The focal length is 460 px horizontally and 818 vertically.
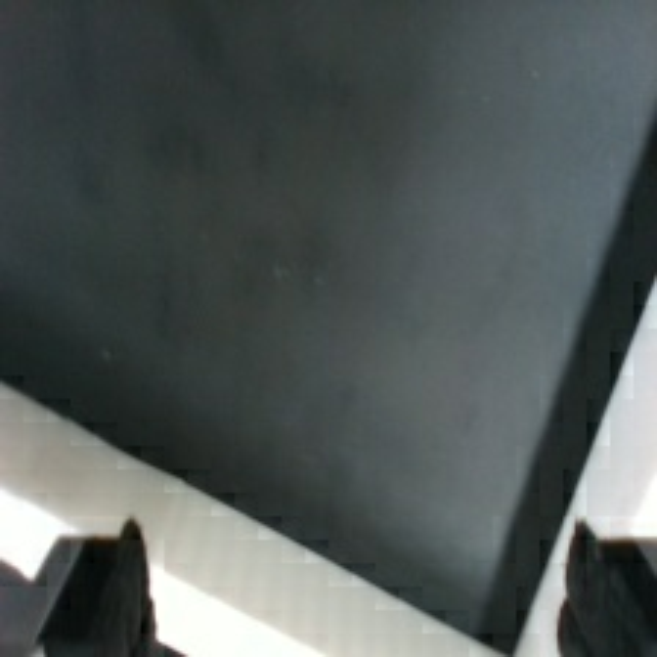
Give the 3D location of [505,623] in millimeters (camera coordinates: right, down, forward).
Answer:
(77, 75, 208)

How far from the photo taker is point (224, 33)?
15.7cm

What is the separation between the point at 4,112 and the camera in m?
0.168

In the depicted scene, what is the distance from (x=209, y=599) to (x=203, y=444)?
0.121 ft

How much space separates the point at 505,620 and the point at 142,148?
7.36 inches

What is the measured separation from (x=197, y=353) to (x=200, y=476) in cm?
3.3

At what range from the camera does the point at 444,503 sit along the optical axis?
0.195m

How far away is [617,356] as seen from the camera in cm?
17.4

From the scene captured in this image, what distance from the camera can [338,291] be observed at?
6.92 inches

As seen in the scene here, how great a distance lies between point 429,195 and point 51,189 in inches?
5.51

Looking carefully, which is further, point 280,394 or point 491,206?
point 280,394

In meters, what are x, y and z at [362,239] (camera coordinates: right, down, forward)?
(0.011, -0.017, 0.170)

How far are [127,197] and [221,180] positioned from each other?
0.036 metres

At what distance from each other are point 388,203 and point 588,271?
0.073 metres

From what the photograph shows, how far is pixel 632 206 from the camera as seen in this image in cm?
16.1

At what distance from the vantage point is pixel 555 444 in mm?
185

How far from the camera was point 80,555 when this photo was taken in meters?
0.074

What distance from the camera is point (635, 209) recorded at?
0.529 ft

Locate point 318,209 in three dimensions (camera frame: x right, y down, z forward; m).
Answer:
(-0.005, -0.023, 0.169)

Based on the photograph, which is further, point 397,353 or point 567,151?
point 397,353
